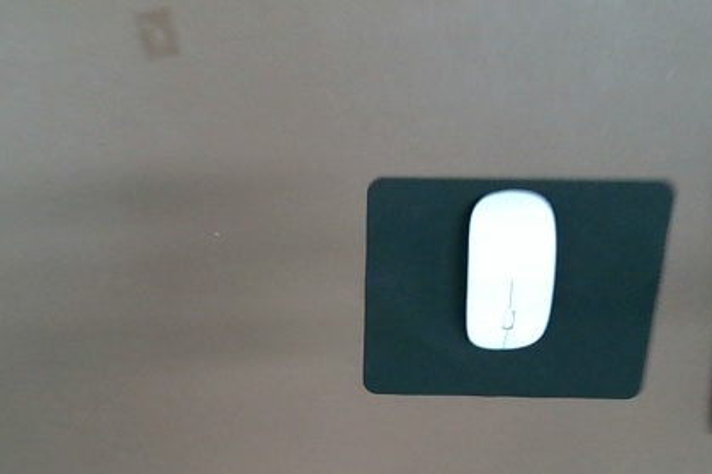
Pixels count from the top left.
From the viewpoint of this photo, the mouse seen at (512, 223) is 43.8 cm away.
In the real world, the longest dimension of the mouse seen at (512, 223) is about 11.1 cm.
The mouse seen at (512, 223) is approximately 5.8 cm in width.
